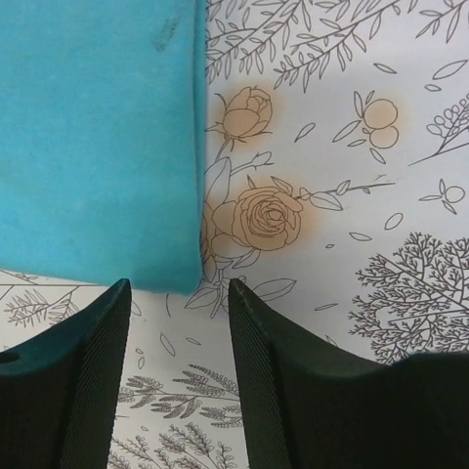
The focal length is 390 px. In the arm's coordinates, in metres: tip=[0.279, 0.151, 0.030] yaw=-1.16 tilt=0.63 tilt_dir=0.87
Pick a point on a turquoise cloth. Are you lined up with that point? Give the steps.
Turquoise cloth: pixel (37, 124)
Spot straight below the gripper: (190, 273)
Gap right in the picture ≈ -0.065 m
Gap up in the picture ≈ 0.060 m
Picture right, in the arm's axes = (cos(yaw), sin(yaw)) = (cos(-1.16), sin(-1.16)) = (0.399, -0.917)
Picture up, in the arm's axes = (-sin(yaw), cos(yaw)) = (0.917, 0.399)
Move = gap right × picture right + gap up × picture up = -0.065 × (0.399, -0.917) + 0.060 × (0.917, 0.399) = (0.029, 0.084) m
Target = tip + move = (0.279, 0.151) + (0.029, 0.084) = (0.308, 0.235) m
Distance to move = √(0.029² + 0.084²) = 0.089 m
Lined up (within 0.02 m)? 0.089 ≥ 0.02, so no
